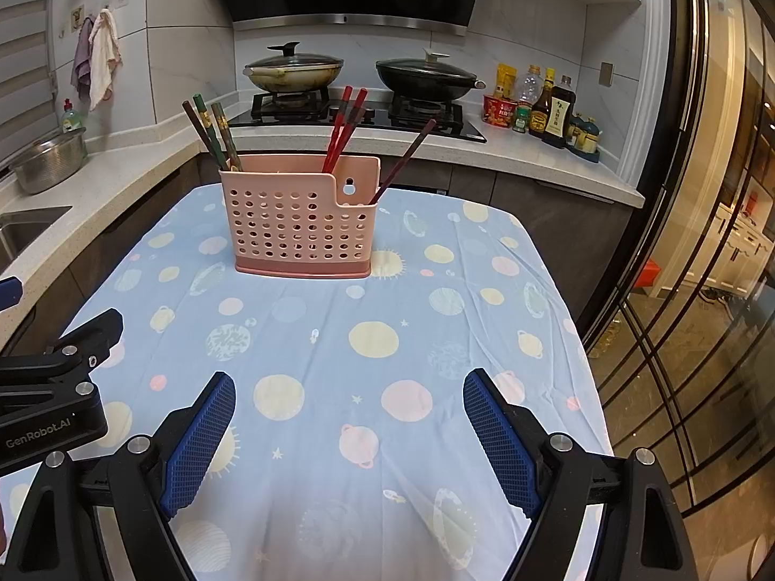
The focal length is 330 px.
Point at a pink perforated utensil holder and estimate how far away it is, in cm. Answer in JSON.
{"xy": [295, 222], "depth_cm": 38.3}
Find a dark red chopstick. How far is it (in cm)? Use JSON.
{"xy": [429, 126], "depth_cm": 32.1}
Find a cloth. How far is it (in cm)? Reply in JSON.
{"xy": [352, 497], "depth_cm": 23.1}
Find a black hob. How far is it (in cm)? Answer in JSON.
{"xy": [313, 107], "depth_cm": 95.3}
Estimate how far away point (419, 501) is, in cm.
22.8
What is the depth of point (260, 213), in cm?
37.6
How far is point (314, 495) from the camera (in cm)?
23.1
